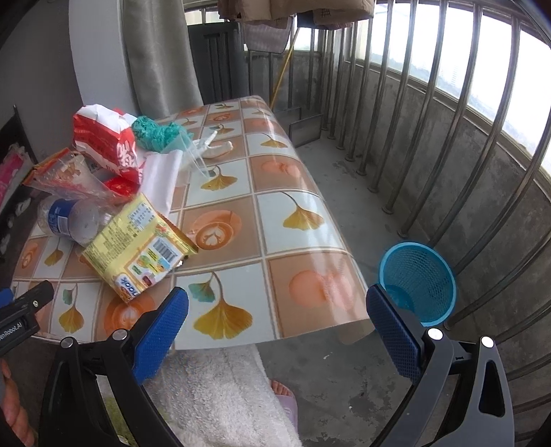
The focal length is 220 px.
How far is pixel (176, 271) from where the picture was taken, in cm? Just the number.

22

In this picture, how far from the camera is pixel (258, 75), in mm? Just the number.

1416

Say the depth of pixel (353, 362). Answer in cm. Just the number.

54

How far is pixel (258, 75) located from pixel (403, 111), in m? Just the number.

1.14

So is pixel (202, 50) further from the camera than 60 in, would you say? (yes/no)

no

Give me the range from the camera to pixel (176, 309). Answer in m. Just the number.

0.09

